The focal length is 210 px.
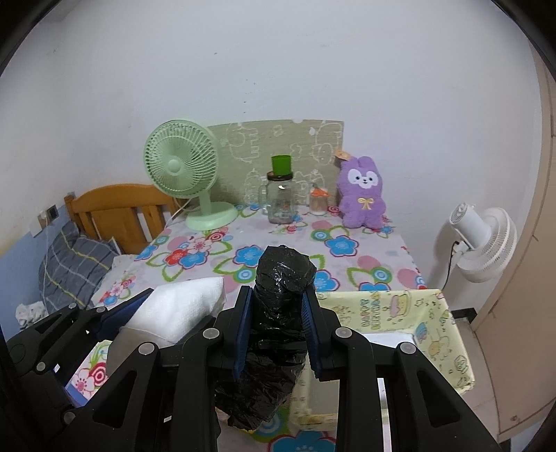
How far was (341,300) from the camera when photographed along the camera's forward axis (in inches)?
9.59

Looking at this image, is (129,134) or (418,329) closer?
(418,329)

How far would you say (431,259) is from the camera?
2.444 feet

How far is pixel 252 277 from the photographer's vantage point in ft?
1.384

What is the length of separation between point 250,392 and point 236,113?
0.683m

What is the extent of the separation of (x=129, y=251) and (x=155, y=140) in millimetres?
740

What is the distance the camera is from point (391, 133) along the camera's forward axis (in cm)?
53.5

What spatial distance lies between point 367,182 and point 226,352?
57.3 centimetres

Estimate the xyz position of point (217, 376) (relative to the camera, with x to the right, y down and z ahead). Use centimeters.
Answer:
(-2.1, 5.0, 6.4)

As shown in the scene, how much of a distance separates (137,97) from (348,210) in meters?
0.849

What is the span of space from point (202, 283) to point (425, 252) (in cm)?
90.1

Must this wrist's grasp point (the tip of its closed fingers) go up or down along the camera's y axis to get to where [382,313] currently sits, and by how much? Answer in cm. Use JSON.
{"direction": "down", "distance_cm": 6.4}

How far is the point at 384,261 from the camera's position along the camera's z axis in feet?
1.424

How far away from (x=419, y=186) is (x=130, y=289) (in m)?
0.896

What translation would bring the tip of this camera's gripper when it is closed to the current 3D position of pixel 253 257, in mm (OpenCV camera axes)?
(-52, 7, 347)

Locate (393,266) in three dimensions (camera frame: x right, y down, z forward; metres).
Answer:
(0.258, 0.062, 0.419)

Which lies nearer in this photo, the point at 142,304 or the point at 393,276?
the point at 142,304

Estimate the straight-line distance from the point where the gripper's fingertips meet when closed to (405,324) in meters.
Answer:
0.243

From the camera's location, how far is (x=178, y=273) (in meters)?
0.437

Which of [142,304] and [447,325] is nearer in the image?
[142,304]

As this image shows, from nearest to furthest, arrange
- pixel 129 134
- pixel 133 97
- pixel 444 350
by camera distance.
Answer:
pixel 444 350 < pixel 133 97 < pixel 129 134

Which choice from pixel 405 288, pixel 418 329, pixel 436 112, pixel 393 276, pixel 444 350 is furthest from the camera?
pixel 436 112

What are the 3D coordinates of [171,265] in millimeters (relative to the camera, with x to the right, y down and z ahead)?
(-248, 65, 463)

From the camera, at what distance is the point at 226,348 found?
7.2cm

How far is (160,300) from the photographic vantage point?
110 millimetres

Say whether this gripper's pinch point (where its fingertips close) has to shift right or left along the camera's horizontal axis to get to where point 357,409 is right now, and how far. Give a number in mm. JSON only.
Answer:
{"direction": "right", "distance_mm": 21}

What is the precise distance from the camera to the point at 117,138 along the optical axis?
2.093 ft
